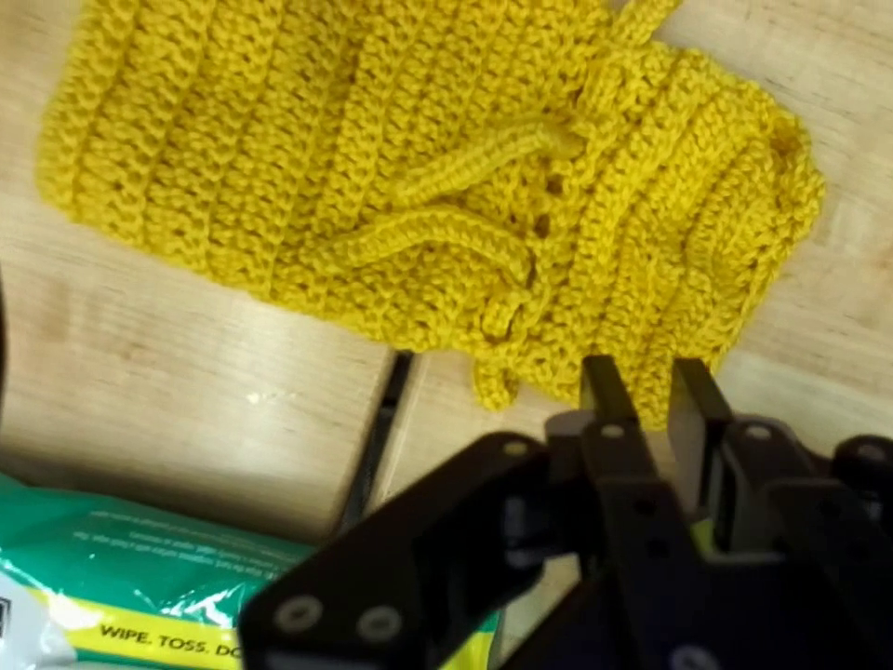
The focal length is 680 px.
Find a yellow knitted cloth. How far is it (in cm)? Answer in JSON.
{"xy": [474, 175], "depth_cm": 24.7}
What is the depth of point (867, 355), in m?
0.31
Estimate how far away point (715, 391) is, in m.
0.15
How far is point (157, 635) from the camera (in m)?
0.26
